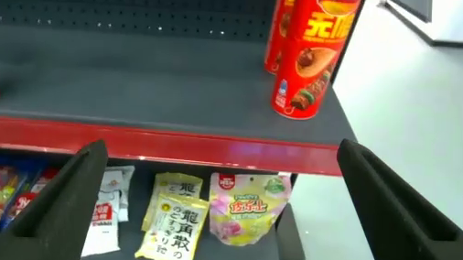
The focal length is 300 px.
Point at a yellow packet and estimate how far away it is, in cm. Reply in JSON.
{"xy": [171, 238], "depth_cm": 73.8}
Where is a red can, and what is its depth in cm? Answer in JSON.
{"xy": [323, 13], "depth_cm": 32.2}
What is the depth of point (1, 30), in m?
0.59
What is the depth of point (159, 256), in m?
0.71
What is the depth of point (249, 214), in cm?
69.0
